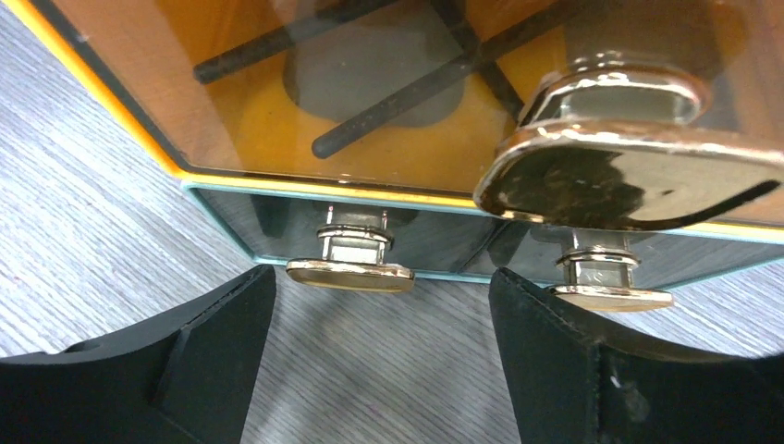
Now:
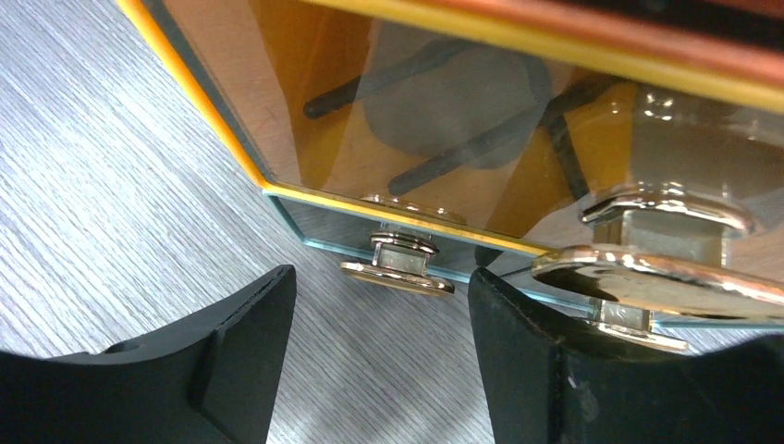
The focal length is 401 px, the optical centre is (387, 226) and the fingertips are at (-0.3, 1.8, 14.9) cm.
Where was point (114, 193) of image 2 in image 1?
[49, 235]
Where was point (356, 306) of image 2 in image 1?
[327, 318]
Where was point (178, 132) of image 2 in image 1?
[118, 163]
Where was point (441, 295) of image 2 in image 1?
[411, 289]
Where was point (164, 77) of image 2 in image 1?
[99, 111]
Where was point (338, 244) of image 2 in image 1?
[291, 257]
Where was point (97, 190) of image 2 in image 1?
[30, 234]
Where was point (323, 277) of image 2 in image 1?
[287, 292]
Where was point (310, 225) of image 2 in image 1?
[251, 232]
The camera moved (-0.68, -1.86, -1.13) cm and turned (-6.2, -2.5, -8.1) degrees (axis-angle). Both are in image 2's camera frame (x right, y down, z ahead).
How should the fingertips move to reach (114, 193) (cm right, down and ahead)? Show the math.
Match in image 1: (49, 235)
Lens distortion: small
Without the rotation = (49, 235) rotated by (6.2, 2.5, 8.1) degrees = (80, 147)
Disparity in y = 147 - 193 = -46 px
Pixels from centre = 147 - 226 = -79 px
Depth = (focal length * move down - pixels from centre * move ahead) / disparity = (401 * (-1.86) - (-79) * (-1.13)) / (-46) = (-745.86 - 89.27) / (-46) = -835.13 / (-46) = 18.2 cm
Right of the camera = (x - centre x) * depth / focal length = (114 - 387) * 18.2 / 401 = -12.4 cm
Down from the camera = (y - centre y) * depth / focal length = (193 - 226) * 18.2 / 401 = -1.5 cm
From the fingertips = (right, down, depth) - fingertips = (-12.4, -1.5, 18.2) - (-0.3, 1.8, 14.9) = (-12.1, -3.3, 3.3) cm
Between the fingers? no
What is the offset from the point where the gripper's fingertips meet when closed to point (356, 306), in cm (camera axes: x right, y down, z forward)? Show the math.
Match in image 1: (327, 318)
Lens distortion: small
Without the rotation = (327, 318) rotated by (6.2, 2.5, 8.1) degrees = (337, 265)
Disparity in y = 265 - 306 = -41 px
Pixels from centre = 265 - 226 = 39 px
Depth = (focal length * move down - pixels from centre * move ahead) / disparity = (401 * (-1.86) - 39 * (-1.13)) / (-41) = (-745.86 - (-44.07)) / (-41) = -701.79 / (-41) = 17.1 cm
Right of the camera = (x - centre x) * depth / focal length = (356 - 387) * 17.1 / 401 = -1.3 cm
Down from the camera = (y - centre y) * depth / focal length = (306 - 226) * 17.1 / 401 = 3.4 cm
From the fingertips = (right, down, depth) - fingertips = (-1.3, 3.4, 17.1) - (-0.3, 1.8, 14.9) = (-1.0, 1.6, 2.2) cm
Between the fingers? no
